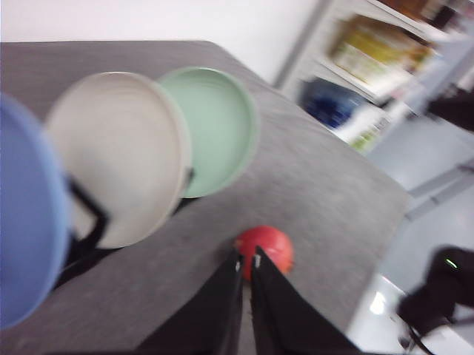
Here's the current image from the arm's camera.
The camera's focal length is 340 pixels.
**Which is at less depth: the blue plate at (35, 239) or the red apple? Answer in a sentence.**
The closer one is the blue plate.

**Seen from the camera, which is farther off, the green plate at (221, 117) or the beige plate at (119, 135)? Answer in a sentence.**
My answer is the green plate.

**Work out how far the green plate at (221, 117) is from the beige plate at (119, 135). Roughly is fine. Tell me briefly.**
Estimated: 165 mm.

